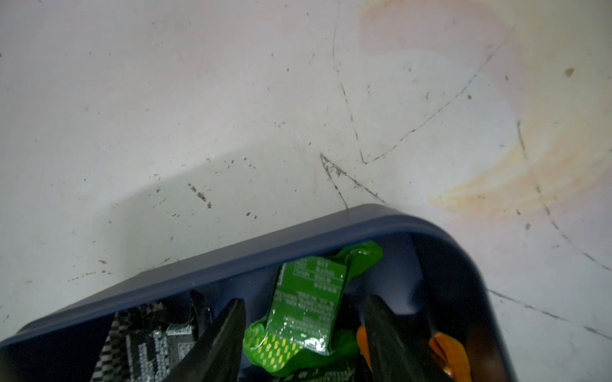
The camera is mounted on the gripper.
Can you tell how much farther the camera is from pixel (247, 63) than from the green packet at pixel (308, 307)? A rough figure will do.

Around 3 centimeters, I think.

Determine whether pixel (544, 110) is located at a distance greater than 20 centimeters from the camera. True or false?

False.

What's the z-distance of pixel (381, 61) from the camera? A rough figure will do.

Its depth is about 12 centimeters.

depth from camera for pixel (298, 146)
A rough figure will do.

13 centimeters, roughly.

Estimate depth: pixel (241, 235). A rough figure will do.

The depth is 13 centimeters.

